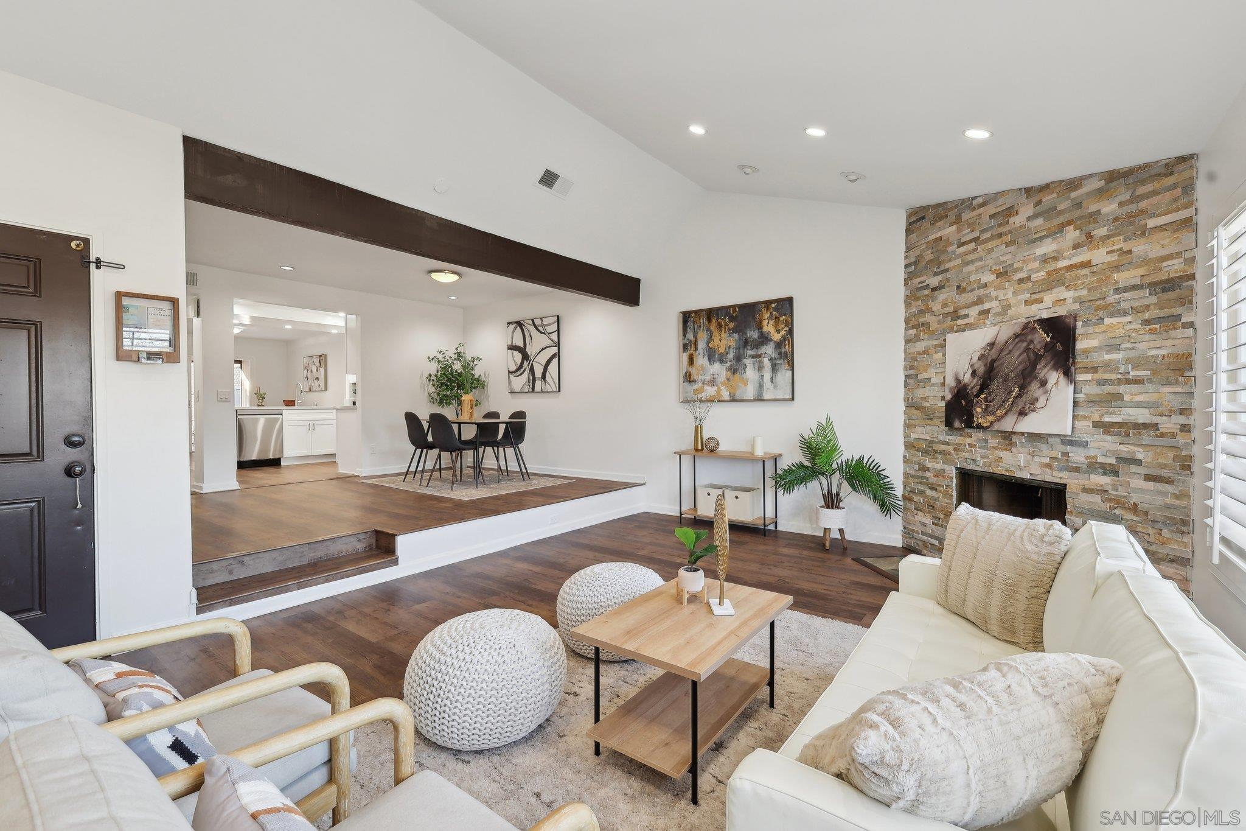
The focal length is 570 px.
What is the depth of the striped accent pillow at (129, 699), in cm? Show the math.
Opposite edges: (94, 658), (178, 770)
Physical size ≈ 29.4 cm
Size in the image = sqrt((178 - 94)^2 + (770 - 658)^2) = 140 px
Distance = focal length * physical size / size in the image = 570 * 29.4 / 140 = 119.7 cm
